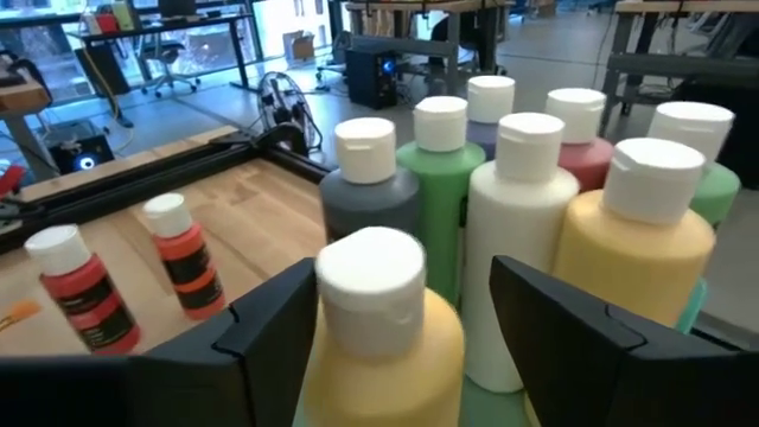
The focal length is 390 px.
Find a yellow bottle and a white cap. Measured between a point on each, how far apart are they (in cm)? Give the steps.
Yellow bottle: pixel (386, 368), depth ≈ 9.5 cm
White cap: pixel (370, 265), depth ≈ 9.3 cm
Difference across the image ≈ 2.6 cm
Depth difference = 9.5 − 9.3 = 0.2 cm
Distance = √(difference across the image² + depth difference²) = √(2.6² + 0.2²) = 2.6 cm
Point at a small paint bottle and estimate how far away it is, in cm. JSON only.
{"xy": [75, 278], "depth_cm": 24.1}
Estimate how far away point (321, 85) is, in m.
3.93
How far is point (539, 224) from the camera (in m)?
0.17
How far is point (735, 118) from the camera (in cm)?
194.0
